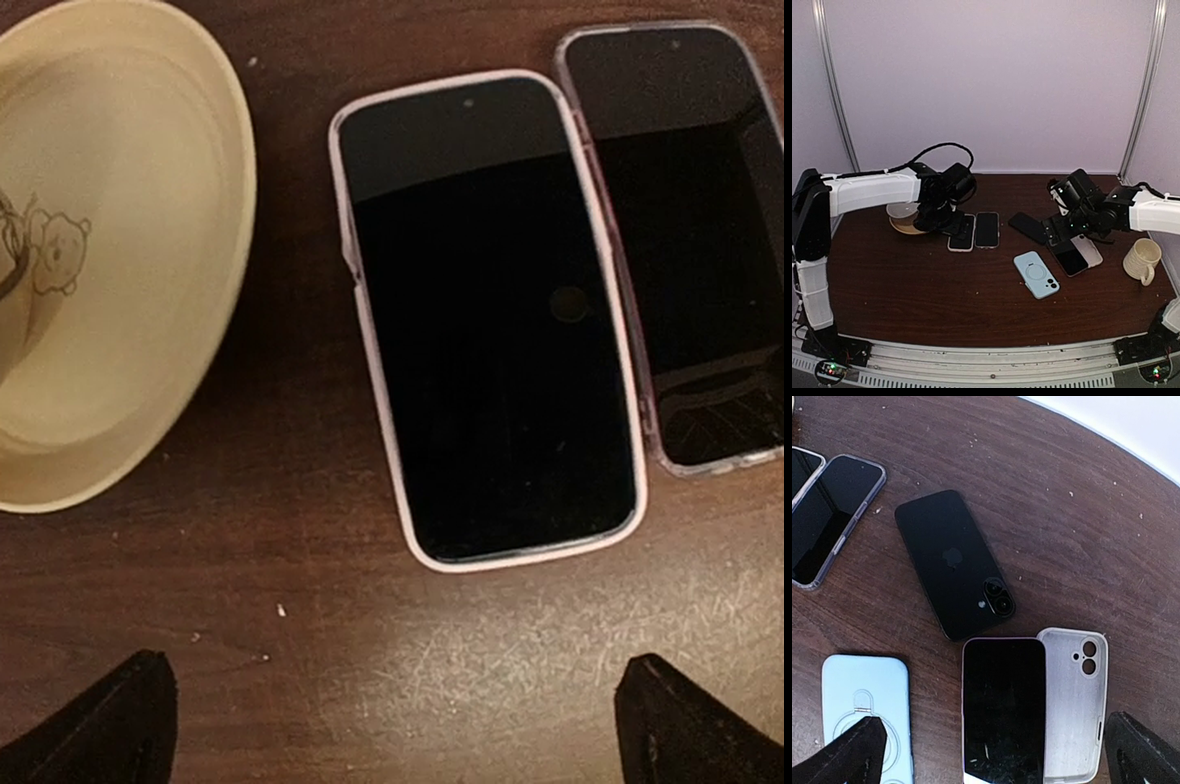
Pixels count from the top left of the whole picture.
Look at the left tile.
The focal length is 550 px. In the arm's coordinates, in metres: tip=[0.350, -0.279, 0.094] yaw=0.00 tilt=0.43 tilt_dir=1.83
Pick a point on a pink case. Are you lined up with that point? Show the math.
Pink case: pixel (492, 320)
Spot straight below the gripper: (427, 567)
Offset right in the picture ≈ 0.019 m
Offset up in the picture ≈ 0.078 m
Picture right, in the arm's axes = (cos(yaw), sin(yaw)) = (cos(0.00), sin(0.00)) = (1.000, 0.000)
Picture up, in the arm's axes = (-sin(yaw), cos(yaw)) = (0.000, 1.000)
Move = offset right · picture right + offset up · picture up = 0.019 · (1.000, 0.000) + 0.078 · (0.000, 1.000) = (0.019, 0.078) m
Target = tip + move = (0.350, -0.279) + (0.019, 0.078) = (0.369, -0.201) m
Distance to move = √(0.019² + 0.078²) = 0.080 m
Lined up (within 0.02 m)? 0.080 ≥ 0.02, so no
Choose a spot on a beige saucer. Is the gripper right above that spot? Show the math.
Beige saucer: pixel (100, 246)
Spot straight below the gripper: (427, 567)
Offset right in the picture ≈ -0.119 m
Offset up in the picture ≈ 0.113 m
Picture right, in the arm's axes = (cos(yaw), sin(yaw)) = (cos(0.00), sin(0.00)) = (1.000, 0.000)
Picture up, in the arm's axes = (-sin(yaw), cos(yaw)) = (0.000, 1.000)
Move = offset right · picture right + offset up · picture up = -0.119 · (1.000, 0.000) + 0.113 · (0.000, 1.000) = (-0.119, 0.113) m
Target = tip + move = (0.350, -0.279) + (-0.119, 0.113) = (0.231, -0.166) m
Distance to move = √((-0.119)² + 0.113²) = 0.164 m
Lined up (within 0.02 m)? 0.164 ≥ 0.02, so no
